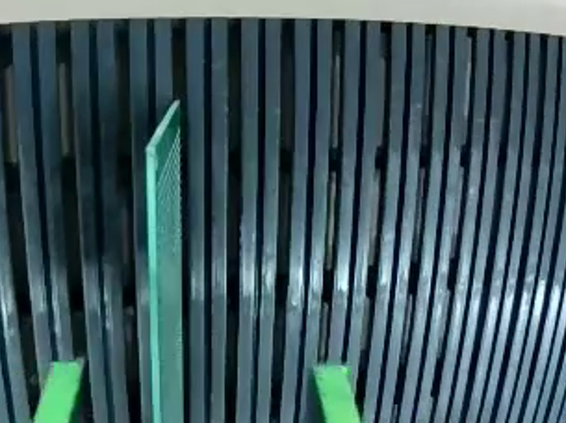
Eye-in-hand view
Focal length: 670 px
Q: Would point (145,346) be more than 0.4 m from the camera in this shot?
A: No
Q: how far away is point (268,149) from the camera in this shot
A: About 0.195 m from the camera.
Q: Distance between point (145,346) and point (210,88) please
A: 0.080 m or so.
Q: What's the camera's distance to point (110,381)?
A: The camera is 0.200 m from point (110,381).
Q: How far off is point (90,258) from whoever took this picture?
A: Roughly 0.187 m.
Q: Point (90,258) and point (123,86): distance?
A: It's about 0.051 m.
